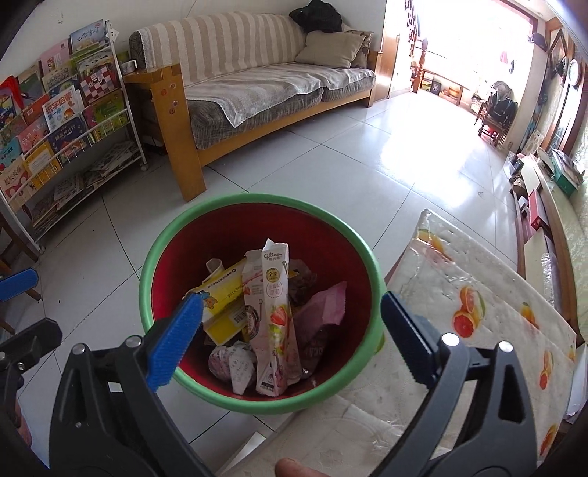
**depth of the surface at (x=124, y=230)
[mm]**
~810 millimeters

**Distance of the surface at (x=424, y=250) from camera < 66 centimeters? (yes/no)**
yes

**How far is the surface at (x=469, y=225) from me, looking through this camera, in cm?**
~91.8 centimeters

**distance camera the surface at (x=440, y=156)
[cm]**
~135.7 centimeters

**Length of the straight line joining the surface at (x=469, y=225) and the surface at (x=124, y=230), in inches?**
~66.6 inches

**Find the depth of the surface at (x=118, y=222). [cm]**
~83.6 centimeters

